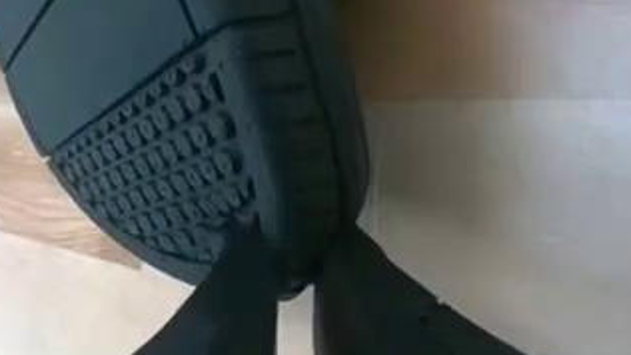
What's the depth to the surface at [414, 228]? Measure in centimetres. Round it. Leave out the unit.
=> 12
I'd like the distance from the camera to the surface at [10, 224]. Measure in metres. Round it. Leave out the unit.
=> 0.20
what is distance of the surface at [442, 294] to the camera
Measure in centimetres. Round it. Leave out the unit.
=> 12
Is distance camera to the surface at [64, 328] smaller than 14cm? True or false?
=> false
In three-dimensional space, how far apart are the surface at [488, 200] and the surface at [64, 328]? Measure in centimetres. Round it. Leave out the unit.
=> 13
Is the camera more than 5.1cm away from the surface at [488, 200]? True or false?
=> true
